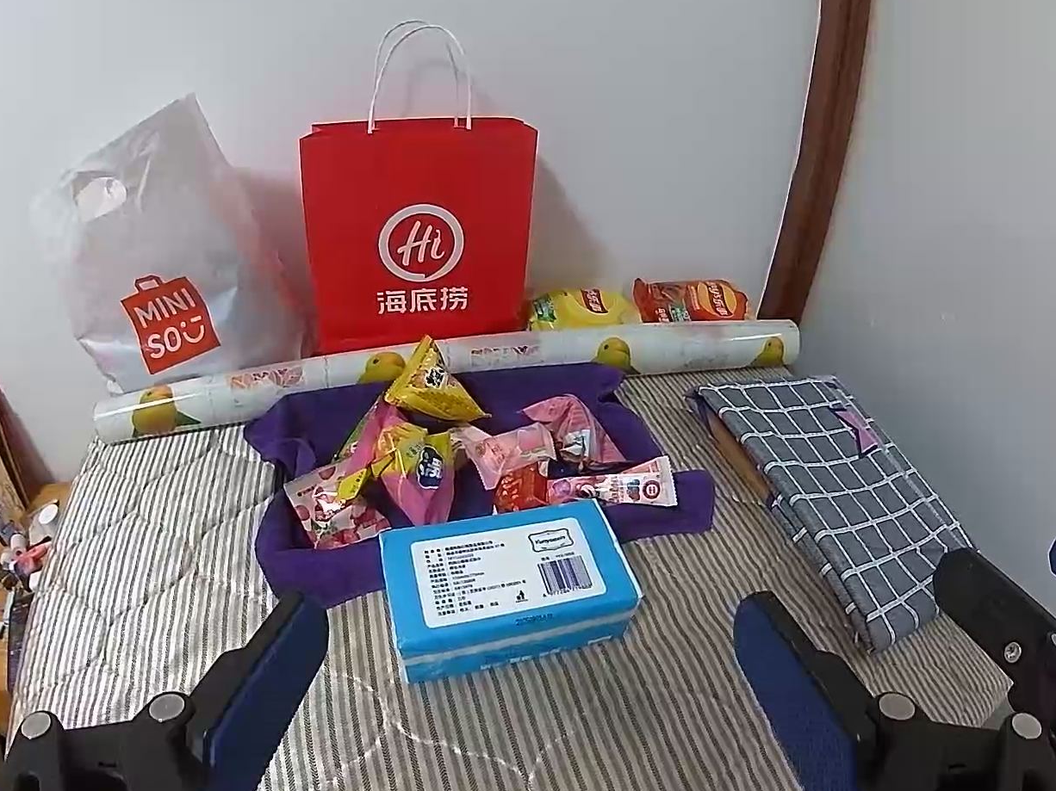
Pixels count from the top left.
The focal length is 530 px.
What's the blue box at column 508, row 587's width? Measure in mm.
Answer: about 99 mm
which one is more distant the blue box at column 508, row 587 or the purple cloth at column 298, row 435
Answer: the purple cloth
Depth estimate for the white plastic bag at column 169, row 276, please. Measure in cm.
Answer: about 39.0 cm
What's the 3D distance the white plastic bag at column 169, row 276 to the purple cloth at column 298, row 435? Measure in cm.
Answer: about 20.4 cm
